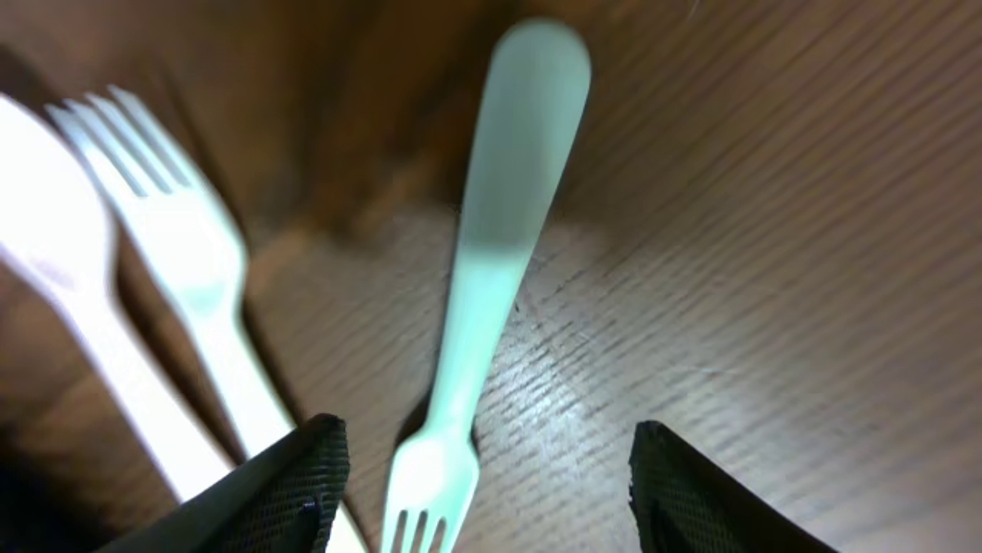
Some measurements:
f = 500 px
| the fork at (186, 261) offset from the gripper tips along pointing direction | 0.050 metres |
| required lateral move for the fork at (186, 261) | left |
